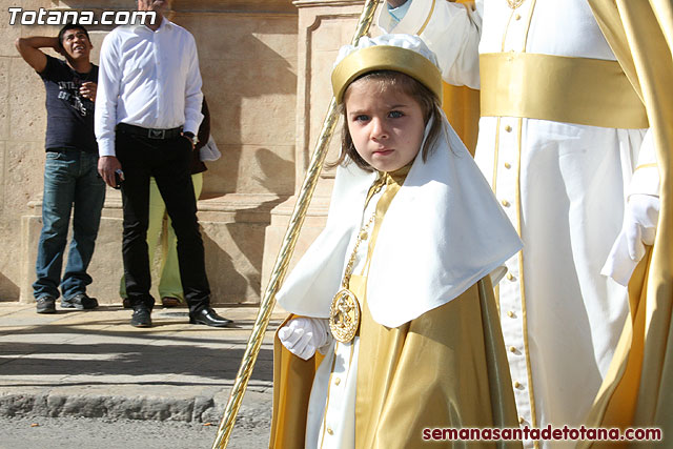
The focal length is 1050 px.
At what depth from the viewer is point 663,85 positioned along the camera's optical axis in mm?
3033

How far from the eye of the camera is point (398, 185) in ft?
9.22

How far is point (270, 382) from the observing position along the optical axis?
205 inches

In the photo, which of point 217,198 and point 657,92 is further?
point 217,198

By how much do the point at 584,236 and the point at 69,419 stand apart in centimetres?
277

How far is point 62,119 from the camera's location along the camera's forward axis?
758cm

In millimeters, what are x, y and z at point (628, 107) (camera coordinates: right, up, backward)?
(883, 353, -3188)

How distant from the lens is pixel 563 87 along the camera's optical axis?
10.5ft

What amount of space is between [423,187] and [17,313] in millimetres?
5684

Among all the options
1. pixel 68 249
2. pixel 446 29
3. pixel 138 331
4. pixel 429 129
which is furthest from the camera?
pixel 68 249

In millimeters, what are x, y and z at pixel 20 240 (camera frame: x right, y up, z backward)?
(-2566, -128, -8555)

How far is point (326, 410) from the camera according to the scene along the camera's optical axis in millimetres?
2844

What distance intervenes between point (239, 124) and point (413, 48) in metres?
5.85

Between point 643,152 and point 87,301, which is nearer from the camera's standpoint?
point 643,152

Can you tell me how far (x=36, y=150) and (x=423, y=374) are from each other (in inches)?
262

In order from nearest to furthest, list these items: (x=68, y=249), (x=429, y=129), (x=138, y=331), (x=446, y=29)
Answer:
1. (x=429, y=129)
2. (x=446, y=29)
3. (x=138, y=331)
4. (x=68, y=249)

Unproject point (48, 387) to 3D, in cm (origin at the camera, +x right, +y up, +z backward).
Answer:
(-137, -78, -501)

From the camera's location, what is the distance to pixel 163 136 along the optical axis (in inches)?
270

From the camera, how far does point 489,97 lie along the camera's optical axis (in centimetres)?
336

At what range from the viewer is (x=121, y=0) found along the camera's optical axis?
8.30 m

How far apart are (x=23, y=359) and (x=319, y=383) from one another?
3260 millimetres

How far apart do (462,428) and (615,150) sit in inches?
44.7

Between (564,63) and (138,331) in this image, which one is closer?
(564,63)
